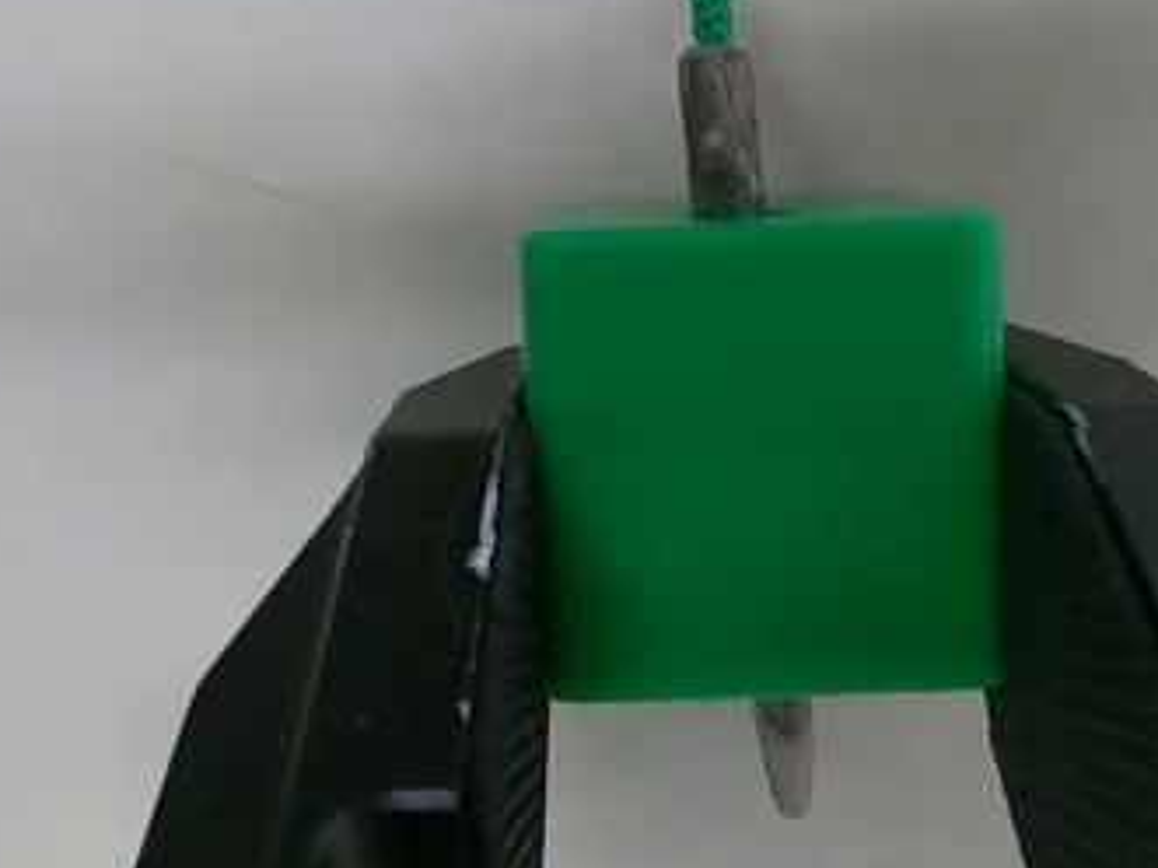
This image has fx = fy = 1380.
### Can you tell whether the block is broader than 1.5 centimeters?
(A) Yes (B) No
A

